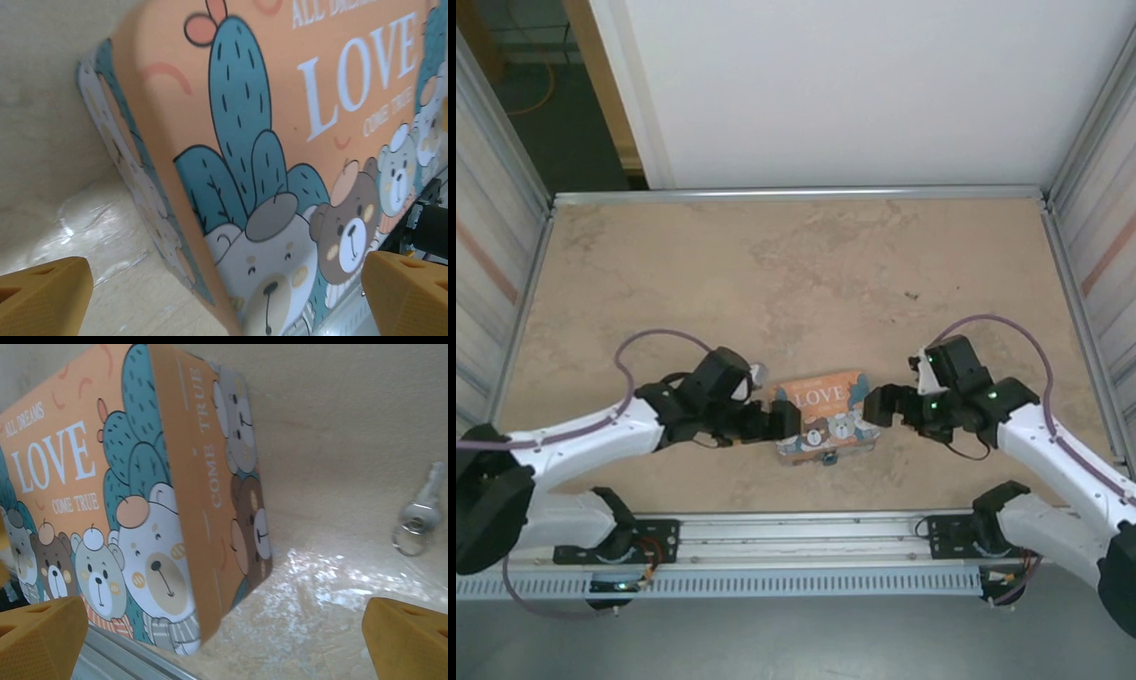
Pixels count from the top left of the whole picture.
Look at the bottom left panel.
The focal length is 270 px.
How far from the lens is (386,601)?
8.6cm

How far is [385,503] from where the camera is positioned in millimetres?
124

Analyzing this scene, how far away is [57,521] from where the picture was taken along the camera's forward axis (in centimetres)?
15.0

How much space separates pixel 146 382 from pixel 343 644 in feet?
0.524

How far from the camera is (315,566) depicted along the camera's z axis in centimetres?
14.9

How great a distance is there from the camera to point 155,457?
0.325ft

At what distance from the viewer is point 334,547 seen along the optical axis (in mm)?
141

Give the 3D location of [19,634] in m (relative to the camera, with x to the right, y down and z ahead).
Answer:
(-0.052, 0.031, 0.068)

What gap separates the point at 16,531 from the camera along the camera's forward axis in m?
0.187

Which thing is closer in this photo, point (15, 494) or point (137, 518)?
point (137, 518)

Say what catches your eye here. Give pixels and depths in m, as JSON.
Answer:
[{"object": "key", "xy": [418, 512], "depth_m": 0.118}]

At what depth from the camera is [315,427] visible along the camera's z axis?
0.439ft

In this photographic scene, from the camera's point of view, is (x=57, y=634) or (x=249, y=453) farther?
(x=249, y=453)

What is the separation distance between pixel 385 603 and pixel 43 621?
10.1 centimetres

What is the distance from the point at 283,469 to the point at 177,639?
9.8 cm

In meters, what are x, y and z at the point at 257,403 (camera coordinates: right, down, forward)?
(0.018, -0.059, 0.148)

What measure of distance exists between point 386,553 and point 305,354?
0.102m

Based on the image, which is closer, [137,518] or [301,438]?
[137,518]
